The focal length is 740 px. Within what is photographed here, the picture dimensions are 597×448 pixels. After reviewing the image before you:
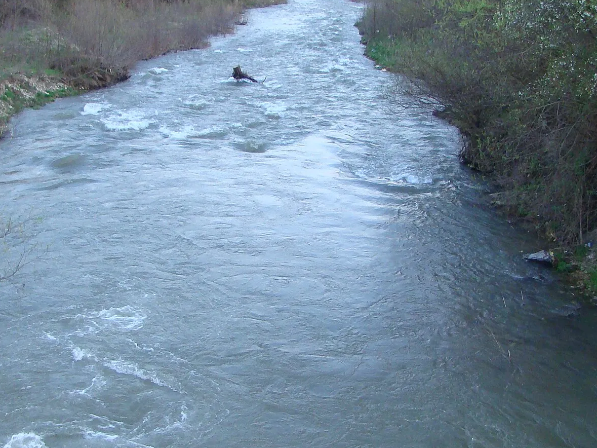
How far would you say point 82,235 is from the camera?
39.3ft

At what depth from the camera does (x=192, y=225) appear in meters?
12.7

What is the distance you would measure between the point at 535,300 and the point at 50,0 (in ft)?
85.5

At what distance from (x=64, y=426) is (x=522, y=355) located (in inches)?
212

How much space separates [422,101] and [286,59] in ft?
46.1

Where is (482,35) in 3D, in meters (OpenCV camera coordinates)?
(3.23, -3.32, 13.17)

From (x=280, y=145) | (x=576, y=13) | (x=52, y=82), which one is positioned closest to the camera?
(x=576, y=13)

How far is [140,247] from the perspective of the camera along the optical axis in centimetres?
1170

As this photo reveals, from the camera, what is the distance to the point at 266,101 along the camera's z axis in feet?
73.6

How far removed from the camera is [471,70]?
14.5m

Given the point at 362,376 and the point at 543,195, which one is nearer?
the point at 362,376

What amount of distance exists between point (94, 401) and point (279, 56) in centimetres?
2417

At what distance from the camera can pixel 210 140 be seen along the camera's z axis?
18.2 m

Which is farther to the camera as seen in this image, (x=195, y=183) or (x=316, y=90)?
(x=316, y=90)

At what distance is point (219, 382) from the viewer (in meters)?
8.32

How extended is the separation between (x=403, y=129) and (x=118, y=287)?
443 inches

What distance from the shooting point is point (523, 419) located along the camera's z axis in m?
7.76

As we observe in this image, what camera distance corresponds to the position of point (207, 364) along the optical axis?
8.66m

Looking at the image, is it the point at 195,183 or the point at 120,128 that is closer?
the point at 195,183

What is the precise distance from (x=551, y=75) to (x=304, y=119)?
32.0 feet

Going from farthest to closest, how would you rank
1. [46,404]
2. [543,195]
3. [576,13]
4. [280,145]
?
[280,145]
[543,195]
[576,13]
[46,404]

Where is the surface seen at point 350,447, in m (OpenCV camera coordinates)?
(0.52, 2.22, 7.34)

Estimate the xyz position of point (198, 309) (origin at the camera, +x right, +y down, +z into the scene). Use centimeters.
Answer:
(-134, 114, 987)
